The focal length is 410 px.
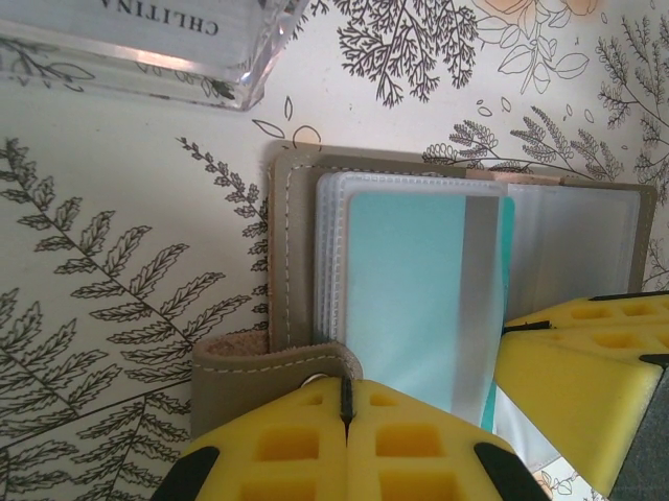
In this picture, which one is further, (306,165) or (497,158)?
(497,158)

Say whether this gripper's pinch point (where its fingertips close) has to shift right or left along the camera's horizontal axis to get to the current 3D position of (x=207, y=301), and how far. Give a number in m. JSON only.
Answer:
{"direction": "left", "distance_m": 0.030}

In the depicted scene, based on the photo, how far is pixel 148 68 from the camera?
75 mm

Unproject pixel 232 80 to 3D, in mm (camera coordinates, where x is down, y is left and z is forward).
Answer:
(-34, 21, 80)

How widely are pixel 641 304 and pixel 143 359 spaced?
0.440 feet

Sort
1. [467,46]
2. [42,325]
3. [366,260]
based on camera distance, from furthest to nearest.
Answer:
[467,46] > [366,260] > [42,325]

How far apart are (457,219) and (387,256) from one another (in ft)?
0.074

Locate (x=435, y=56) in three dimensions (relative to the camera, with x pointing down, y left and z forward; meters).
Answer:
(-0.054, -0.027, 0.112)

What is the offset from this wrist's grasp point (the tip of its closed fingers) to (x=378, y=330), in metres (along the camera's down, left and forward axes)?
(-0.016, -0.008, 0.003)

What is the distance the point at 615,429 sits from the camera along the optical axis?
9.1cm

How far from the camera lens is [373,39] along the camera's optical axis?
102mm

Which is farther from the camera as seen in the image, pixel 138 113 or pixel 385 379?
pixel 385 379

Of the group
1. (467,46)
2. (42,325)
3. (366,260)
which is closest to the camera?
(42,325)

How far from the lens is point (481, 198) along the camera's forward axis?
0.107 metres

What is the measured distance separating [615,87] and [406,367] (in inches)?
5.64

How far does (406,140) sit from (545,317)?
6.8 centimetres

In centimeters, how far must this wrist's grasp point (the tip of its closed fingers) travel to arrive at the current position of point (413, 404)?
2.2

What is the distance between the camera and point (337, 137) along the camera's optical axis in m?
0.099

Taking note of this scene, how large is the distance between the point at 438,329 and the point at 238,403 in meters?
0.053

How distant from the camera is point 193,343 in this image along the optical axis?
87 mm

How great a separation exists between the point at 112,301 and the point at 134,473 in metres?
0.037

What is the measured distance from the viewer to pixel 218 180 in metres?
0.086

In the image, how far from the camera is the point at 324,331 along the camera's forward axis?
92 millimetres

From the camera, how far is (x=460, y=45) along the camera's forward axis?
0.116 m

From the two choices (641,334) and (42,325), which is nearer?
(42,325)

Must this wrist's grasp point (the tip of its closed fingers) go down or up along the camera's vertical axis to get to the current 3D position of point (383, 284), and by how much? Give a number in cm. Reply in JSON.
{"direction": "up", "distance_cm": 2.7}

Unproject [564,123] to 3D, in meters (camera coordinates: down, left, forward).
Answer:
(-0.046, -0.081, 0.144)
